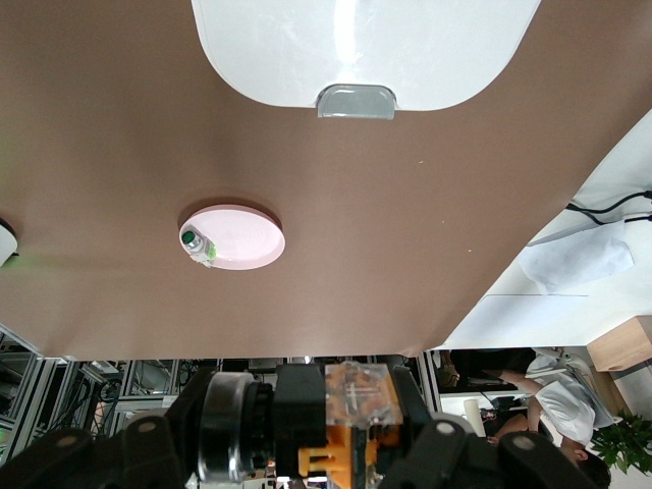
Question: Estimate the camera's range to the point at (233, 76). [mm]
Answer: Around 298 mm.

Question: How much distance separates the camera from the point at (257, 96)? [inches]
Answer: It's about 12.3 in away.

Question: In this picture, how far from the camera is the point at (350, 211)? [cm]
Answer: About 68.3 cm from the camera.

